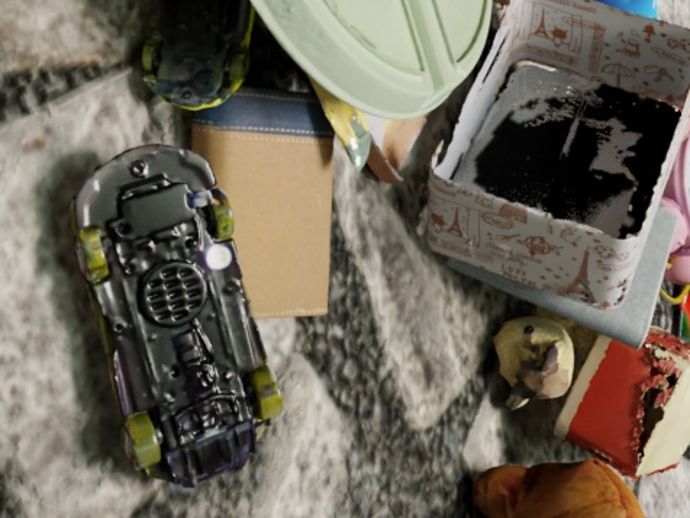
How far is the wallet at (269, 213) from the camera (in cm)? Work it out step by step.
Opposite edges: (242, 88), (324, 314)
Actual size ~ 12.0 cm
Apparent size = sqrt((324 - 242)**2 + (314 - 88)**2) = 240 px
Focal length ~ 1330 px
Depth = focal length * actual size / apparent size = 1330 * 12.0 / 240 = 66.5 cm
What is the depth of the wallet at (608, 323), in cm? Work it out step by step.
Opposite edges: (449, 260), (645, 339)
Actual size ~ 13.4 cm
Apparent size = sqrt((645 - 449)**2 + (339 - 260)**2) = 211 px
Depth = focal length * actual size / apparent size = 1330 * 13.4 / 211 = 84.5 cm
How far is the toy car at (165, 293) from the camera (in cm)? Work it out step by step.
Opposite edges: (132, 148), (219, 476)
Actual size ~ 15.1 cm
Apparent size = sqrt((219 - 132)**2 + (476 - 148)**2) = 339 px
Depth = focal length * actual size / apparent size = 1330 * 15.1 / 339 = 59.2 cm
